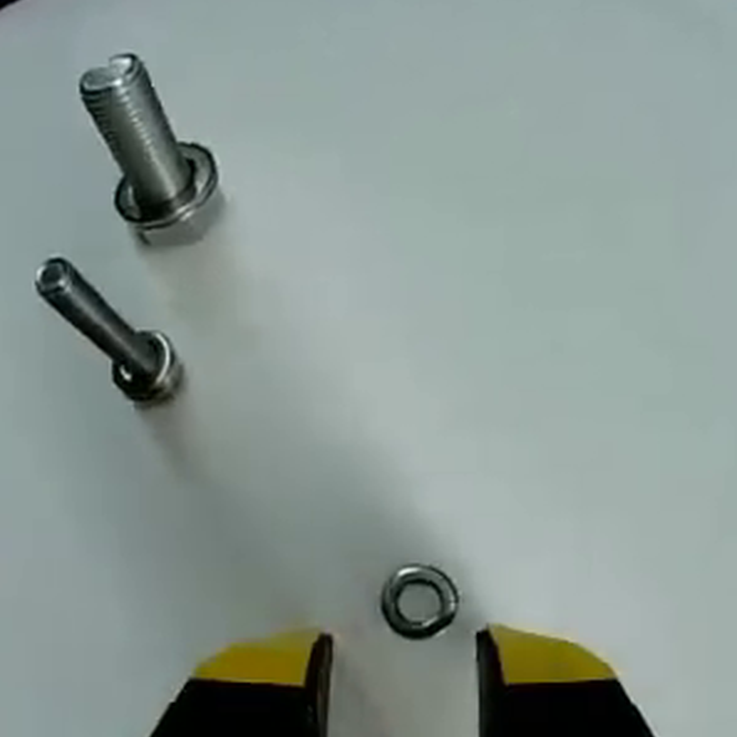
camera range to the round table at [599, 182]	6.7 inches
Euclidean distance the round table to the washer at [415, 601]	6.2 inches
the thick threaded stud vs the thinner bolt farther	the thick threaded stud
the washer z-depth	5.1 inches
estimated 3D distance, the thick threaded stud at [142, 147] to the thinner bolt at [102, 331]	2.5 inches
